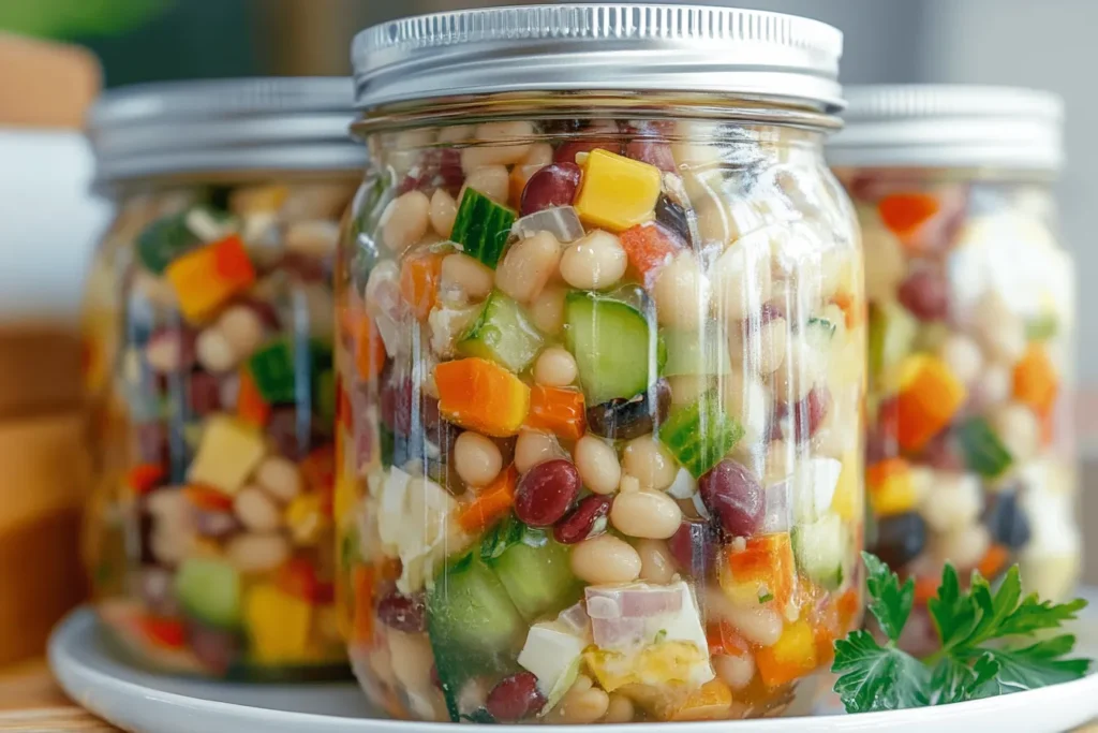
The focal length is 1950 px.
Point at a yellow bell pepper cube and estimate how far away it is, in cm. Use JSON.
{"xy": [925, 400], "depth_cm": 40.8}
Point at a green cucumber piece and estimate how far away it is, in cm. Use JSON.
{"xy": [471, 626], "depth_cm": 34.9}
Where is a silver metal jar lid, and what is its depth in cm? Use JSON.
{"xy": [224, 128], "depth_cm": 41.5}
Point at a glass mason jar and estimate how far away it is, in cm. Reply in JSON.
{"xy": [217, 374], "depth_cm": 40.8}
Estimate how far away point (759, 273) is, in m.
0.352
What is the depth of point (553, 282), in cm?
34.4
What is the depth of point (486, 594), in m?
0.347
